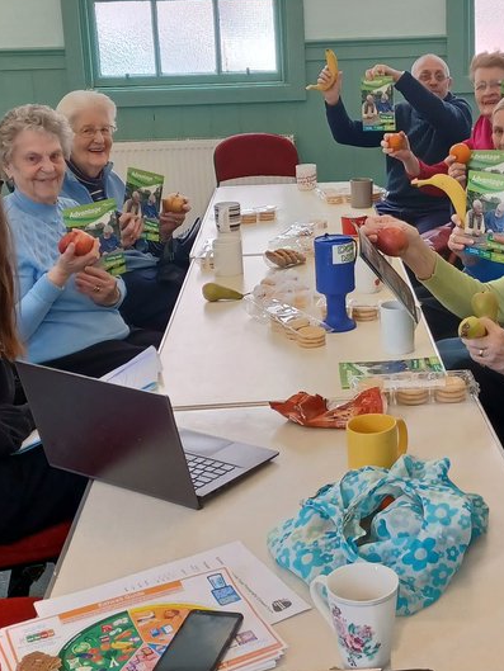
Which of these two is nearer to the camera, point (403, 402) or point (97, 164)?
point (403, 402)

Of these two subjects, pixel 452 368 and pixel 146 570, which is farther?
pixel 452 368

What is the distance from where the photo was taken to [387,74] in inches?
173

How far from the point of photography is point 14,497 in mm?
2160

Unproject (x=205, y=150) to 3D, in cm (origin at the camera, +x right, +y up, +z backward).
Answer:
(-28, 112, -606)

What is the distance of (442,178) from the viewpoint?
3.11 m

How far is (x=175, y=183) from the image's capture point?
6.16 m

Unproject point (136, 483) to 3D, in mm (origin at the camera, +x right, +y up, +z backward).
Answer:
(-188, -243, -1732)

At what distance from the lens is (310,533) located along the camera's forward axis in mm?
1480

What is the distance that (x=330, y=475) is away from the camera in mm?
1735

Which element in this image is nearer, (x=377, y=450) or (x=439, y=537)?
(x=439, y=537)

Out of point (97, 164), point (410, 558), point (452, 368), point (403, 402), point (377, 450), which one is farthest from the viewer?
point (97, 164)

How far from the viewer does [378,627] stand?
121 cm

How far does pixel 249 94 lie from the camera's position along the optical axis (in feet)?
19.8

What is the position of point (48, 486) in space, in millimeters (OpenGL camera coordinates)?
(-417, -309, -2186)

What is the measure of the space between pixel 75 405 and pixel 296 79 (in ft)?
15.2

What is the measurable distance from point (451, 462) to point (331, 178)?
4.58 meters

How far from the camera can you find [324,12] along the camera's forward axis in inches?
233

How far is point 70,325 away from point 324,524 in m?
1.75

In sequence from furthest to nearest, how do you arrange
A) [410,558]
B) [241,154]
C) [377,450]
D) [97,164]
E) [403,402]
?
[241,154]
[97,164]
[403,402]
[377,450]
[410,558]

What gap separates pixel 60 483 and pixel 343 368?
2.08 ft

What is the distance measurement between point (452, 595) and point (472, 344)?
2.25 ft

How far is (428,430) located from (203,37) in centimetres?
475
